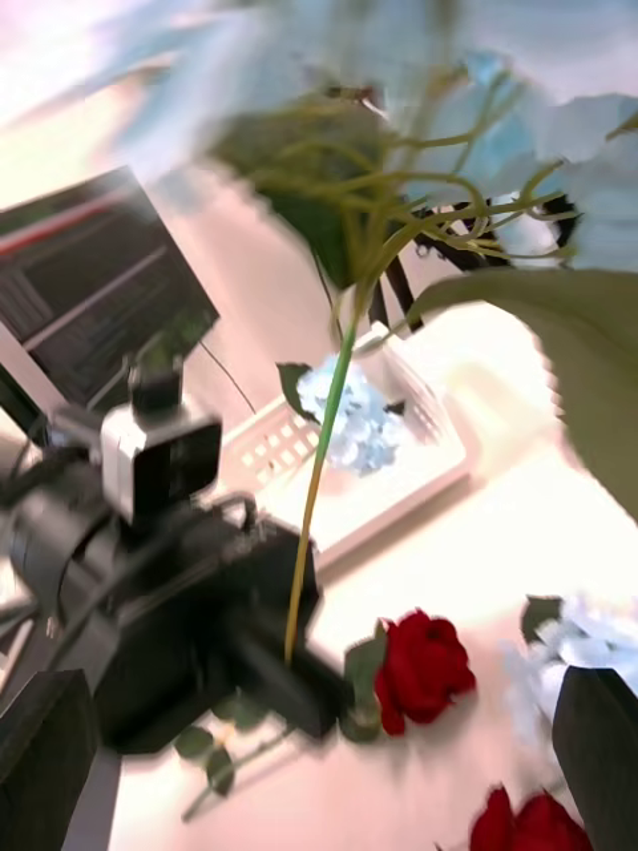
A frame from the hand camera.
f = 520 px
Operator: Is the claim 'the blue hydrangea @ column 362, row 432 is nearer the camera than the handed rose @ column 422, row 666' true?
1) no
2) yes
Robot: 1) no
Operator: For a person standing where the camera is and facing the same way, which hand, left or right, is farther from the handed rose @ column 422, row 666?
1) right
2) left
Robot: 2) left
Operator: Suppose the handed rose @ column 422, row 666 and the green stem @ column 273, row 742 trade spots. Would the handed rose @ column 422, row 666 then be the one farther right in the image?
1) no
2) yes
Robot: 1) no
